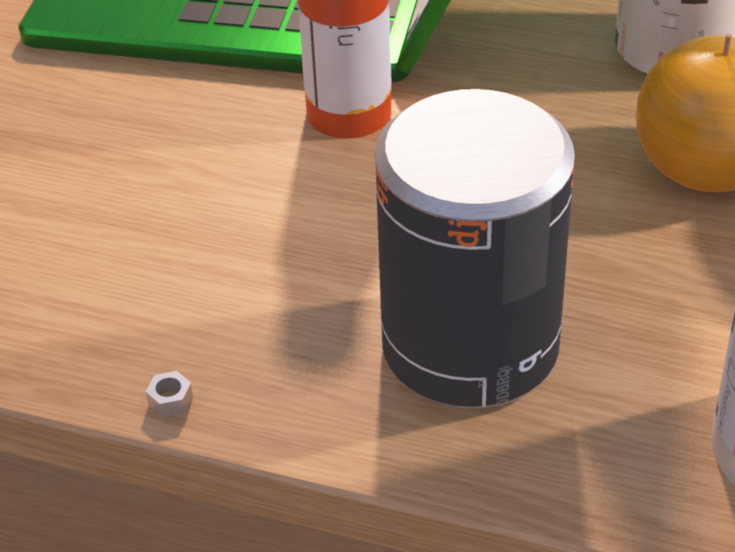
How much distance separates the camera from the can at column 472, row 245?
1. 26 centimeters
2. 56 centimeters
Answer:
2. 56 centimeters
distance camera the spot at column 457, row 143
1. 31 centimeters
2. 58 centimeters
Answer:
2. 58 centimeters
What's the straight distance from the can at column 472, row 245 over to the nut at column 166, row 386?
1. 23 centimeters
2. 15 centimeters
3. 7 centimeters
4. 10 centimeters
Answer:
2. 15 centimeters
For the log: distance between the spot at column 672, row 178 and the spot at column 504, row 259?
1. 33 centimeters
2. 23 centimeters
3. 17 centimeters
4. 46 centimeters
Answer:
3. 17 centimeters
